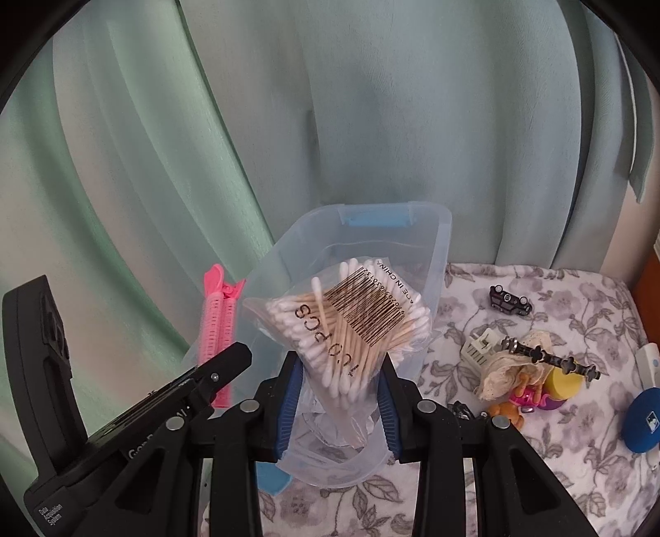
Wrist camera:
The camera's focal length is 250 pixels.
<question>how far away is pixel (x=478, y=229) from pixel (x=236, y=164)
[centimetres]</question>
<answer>36.8 cm</answer>
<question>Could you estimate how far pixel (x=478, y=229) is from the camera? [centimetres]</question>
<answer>32.9 cm</answer>
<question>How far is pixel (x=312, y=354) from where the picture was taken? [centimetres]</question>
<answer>11.0 cm</answer>
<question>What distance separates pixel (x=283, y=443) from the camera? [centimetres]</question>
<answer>7.1 cm</answer>
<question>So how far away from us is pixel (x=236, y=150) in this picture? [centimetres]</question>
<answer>30.5 cm</answer>
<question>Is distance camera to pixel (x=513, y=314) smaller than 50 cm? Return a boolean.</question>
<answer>true</answer>
